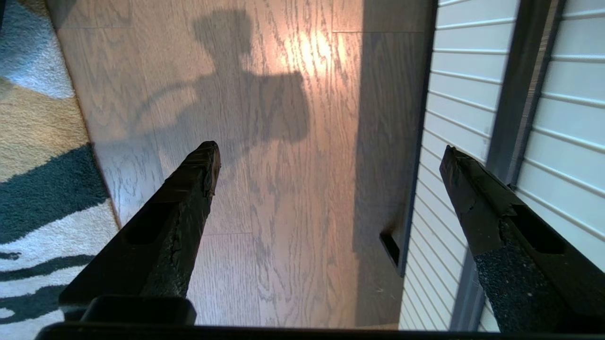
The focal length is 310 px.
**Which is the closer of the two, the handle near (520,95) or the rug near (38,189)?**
The handle is the nearer one.

